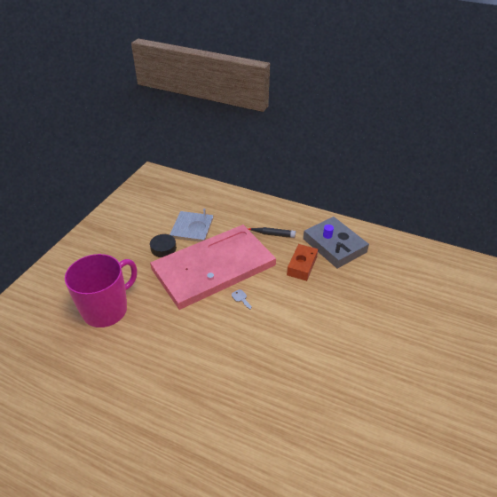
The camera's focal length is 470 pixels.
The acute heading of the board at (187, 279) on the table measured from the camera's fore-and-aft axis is 57°.
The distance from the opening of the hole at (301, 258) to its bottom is 12 mm.
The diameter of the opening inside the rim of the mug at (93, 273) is 82 mm.
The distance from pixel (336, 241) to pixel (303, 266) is 95 mm.
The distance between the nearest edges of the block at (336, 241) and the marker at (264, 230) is 15 mm.
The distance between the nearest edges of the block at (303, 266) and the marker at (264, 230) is 35 mm.
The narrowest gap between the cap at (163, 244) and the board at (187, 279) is 13 mm.
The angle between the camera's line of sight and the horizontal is 43°.
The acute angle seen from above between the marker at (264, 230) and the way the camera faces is 81°.
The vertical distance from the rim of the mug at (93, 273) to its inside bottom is 82 mm.
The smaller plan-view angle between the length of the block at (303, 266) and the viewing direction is 21°.
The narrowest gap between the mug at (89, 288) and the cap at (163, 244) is 82 mm.
